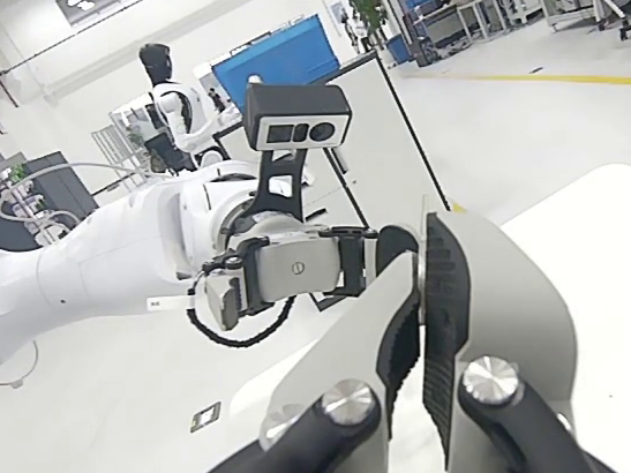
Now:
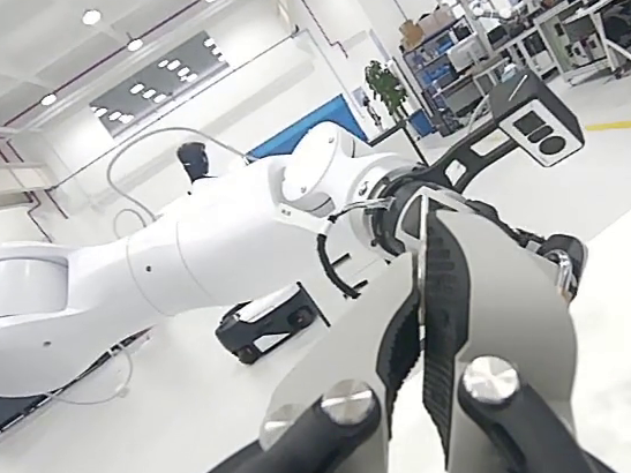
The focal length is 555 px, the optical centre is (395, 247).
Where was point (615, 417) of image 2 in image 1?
hidden
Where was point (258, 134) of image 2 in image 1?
[227, 40]
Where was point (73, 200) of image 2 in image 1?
[24, 87]
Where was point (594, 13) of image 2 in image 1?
out of view
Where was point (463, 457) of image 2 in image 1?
on the gripper
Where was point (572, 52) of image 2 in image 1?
out of view
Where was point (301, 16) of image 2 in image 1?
out of view
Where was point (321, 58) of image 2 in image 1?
out of view
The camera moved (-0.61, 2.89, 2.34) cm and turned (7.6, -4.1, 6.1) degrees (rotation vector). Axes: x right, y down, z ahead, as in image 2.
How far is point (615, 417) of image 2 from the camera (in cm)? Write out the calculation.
In image 1: hidden, so can't triangulate
Estimated depth: about 42.7 cm
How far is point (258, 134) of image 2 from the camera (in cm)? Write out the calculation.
In image 1: (227, 40)
Lens distortion: small
Corrected for the turn = (227, 40) rotated by (-7.6, 4.1, -6.1) degrees = (259, 139)
Disparity in y = 139 - 134 = 5 px, too small to triangulate
Estimated depth: about 669.1 cm
